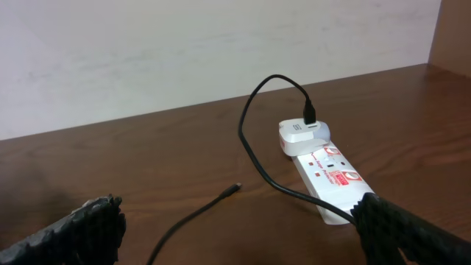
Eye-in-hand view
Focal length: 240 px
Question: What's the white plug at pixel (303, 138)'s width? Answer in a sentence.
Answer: The physical width of the white plug at pixel (303, 138) comes out to 6.9 cm.

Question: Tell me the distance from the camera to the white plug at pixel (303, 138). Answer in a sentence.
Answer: Looking through the camera, the white plug at pixel (303, 138) is about 33.0 cm away.

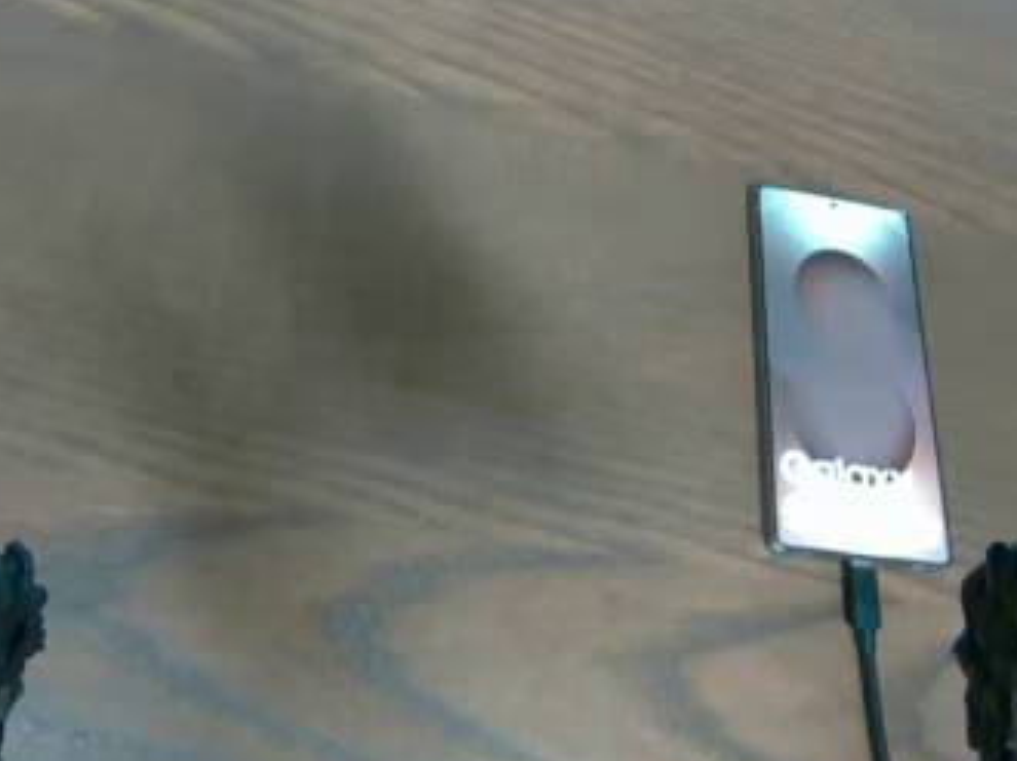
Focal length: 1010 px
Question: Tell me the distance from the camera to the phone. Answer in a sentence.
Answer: Looking through the camera, the phone is about 39.6 cm away.

